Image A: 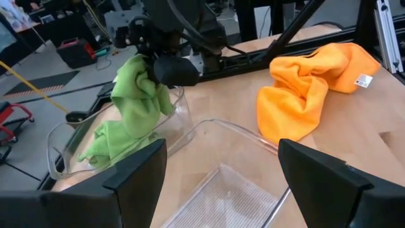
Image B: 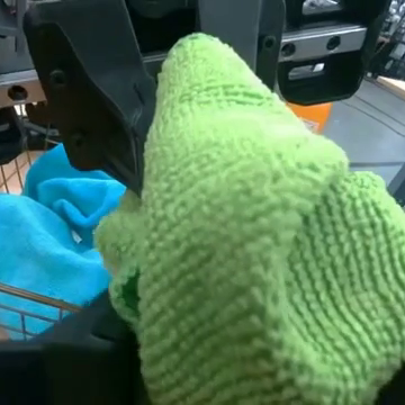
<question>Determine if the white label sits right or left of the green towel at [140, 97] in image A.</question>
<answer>Right</answer>
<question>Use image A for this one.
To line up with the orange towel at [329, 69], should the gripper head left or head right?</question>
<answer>Right</answer>
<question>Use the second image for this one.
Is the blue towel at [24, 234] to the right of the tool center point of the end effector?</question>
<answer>No</answer>
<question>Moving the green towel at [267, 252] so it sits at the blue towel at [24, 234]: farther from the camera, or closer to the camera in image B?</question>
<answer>Farther</answer>
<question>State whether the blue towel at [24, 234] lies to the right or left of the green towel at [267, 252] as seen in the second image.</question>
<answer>Left</answer>
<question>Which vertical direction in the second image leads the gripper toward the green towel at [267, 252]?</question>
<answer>Up</answer>
